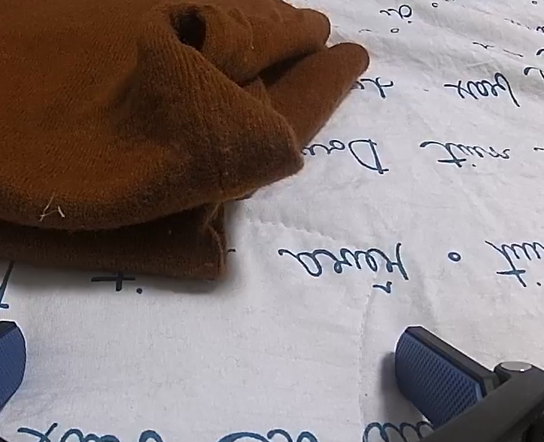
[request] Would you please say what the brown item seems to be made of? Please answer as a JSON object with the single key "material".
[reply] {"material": "soft knitted fabric"}
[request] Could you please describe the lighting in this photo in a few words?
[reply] Fairly bright and even, with soft shadows.
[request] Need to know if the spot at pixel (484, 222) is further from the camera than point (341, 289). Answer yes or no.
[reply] Yes
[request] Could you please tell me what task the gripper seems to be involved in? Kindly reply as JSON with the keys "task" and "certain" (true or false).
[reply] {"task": "handling or folding a piece of fabric", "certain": false}
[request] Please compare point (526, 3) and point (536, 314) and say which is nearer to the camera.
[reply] Point (536, 314)
